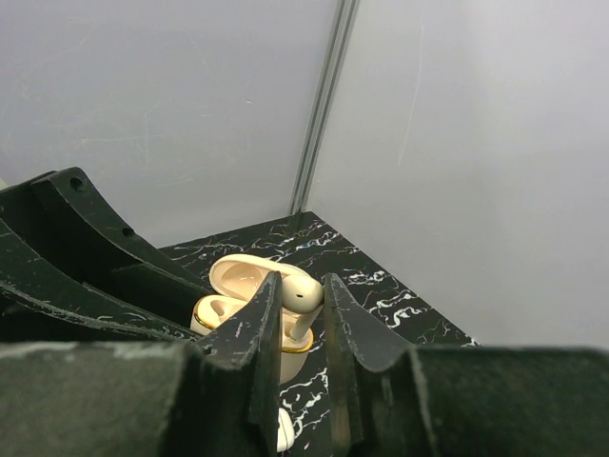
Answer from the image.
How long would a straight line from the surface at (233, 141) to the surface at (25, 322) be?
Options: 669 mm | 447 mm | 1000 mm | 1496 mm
669 mm
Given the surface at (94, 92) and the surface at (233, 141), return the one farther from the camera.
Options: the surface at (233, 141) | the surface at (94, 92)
the surface at (233, 141)
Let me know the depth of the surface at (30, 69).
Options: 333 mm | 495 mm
495 mm
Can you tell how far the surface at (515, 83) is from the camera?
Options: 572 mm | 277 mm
572 mm
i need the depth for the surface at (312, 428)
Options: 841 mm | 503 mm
503 mm
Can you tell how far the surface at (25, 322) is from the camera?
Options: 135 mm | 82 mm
135 mm
